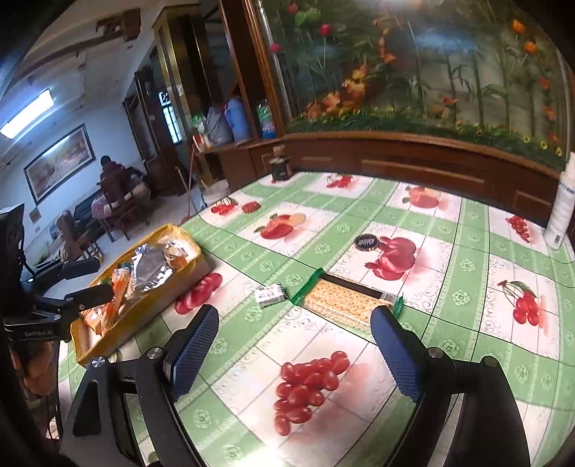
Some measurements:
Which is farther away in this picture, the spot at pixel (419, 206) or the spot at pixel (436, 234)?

the spot at pixel (419, 206)

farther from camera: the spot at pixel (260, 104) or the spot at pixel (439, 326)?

the spot at pixel (260, 104)

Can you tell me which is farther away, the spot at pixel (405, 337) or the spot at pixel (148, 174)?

the spot at pixel (148, 174)

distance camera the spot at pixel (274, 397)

16.3 cm

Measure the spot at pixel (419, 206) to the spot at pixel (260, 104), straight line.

137.7 cm

